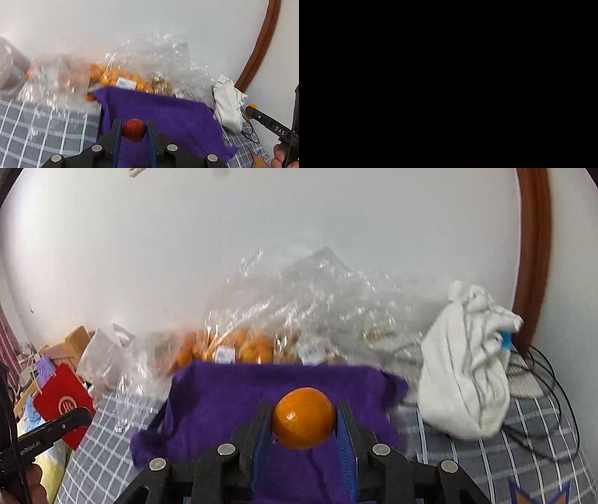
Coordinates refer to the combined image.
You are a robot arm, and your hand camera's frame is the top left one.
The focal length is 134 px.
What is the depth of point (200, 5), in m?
0.36
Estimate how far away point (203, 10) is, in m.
0.37
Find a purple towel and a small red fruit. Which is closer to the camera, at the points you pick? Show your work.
Purple towel: pixel (171, 118), depth ≈ 36.2 cm
Small red fruit: pixel (134, 130), depth ≈ 11.2 cm
Compare the depths: 11.2 < 36.2
Closer to the camera: small red fruit
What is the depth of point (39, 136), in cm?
21.9
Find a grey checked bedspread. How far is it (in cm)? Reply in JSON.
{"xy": [27, 146], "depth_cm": 18.9}
